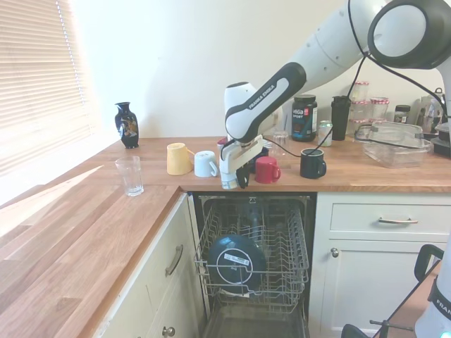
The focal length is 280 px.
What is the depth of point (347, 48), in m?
0.545
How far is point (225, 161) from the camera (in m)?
0.842
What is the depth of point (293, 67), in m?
0.592
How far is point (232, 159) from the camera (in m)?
0.854
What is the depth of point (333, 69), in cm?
58.4
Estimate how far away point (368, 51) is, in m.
0.549
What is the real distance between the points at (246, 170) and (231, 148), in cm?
13.5
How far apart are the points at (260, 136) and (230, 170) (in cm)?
16.8
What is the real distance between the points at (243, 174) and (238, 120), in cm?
27.6
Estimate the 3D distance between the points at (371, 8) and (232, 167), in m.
0.517
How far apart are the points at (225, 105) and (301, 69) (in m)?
0.285
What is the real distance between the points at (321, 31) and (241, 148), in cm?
40.3
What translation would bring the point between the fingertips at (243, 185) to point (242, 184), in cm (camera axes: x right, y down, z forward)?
-0.6, -0.3, -1.2
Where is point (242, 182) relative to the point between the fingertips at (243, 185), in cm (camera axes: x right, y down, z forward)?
-0.6, -1.1, -1.9
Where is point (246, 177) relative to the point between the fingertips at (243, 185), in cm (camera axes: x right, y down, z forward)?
0.8, -3.0, -2.1
